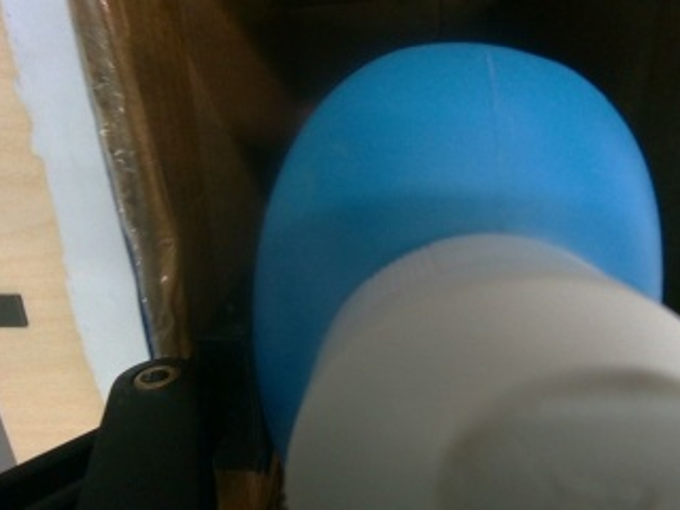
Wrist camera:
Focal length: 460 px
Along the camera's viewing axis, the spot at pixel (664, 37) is 3.3 inches out.
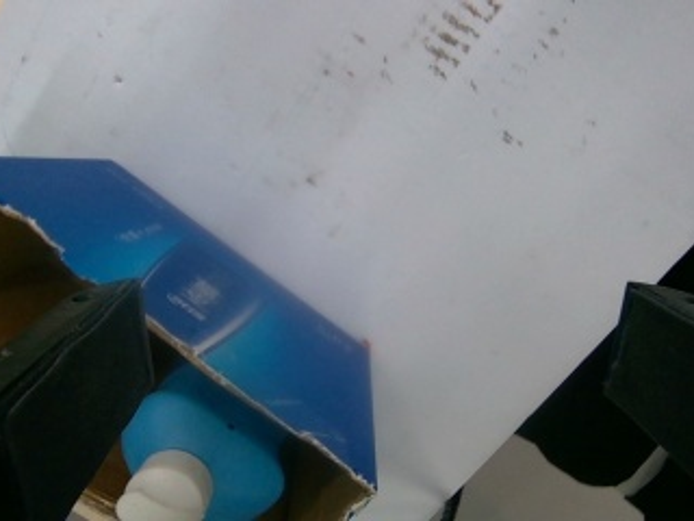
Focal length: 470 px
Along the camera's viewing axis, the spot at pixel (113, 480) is 9.3 inches out.
